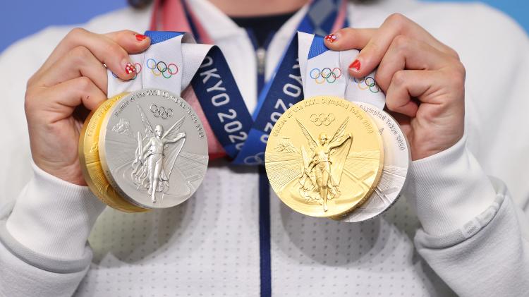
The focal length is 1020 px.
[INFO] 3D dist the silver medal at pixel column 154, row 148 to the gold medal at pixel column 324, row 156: 0.12 metres.
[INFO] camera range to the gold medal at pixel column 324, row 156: 0.73 metres.
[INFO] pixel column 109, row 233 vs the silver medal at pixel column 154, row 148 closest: The silver medal at pixel column 154, row 148.
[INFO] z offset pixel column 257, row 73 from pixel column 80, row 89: 0.14 metres.
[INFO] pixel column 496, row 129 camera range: 0.91 metres.
